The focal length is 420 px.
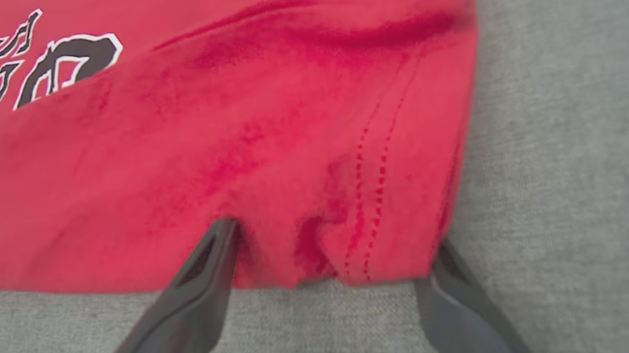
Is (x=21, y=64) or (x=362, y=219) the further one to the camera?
(x=21, y=64)

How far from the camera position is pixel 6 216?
0.163 m

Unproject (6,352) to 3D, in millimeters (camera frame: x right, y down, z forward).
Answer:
(-112, 64, 153)

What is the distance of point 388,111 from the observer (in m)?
0.093

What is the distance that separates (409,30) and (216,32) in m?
0.058

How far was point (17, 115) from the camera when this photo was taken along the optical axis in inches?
6.52

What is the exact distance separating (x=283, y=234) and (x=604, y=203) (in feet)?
0.216

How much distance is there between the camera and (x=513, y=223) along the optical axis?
84 mm

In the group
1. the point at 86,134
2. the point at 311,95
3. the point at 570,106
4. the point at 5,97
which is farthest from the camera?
the point at 5,97

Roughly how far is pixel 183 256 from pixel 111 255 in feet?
0.099

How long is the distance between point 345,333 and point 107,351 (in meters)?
0.079

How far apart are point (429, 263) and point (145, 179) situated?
8.8 centimetres

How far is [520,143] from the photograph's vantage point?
3.44 inches

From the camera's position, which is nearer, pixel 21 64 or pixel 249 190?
pixel 249 190

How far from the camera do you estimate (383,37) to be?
0.337 feet

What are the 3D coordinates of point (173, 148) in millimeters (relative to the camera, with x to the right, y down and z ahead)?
(-43, -8, 128)

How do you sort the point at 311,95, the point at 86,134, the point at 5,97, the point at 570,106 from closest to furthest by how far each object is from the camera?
the point at 570,106 < the point at 311,95 < the point at 86,134 < the point at 5,97

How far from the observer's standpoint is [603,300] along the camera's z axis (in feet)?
0.243

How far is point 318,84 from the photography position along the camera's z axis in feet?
0.365

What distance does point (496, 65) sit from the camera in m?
0.095

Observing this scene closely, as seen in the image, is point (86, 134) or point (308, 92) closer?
point (308, 92)

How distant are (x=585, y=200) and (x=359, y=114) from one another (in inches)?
1.94

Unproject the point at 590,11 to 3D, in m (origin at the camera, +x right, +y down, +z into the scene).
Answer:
(0.061, -0.036, 0.089)
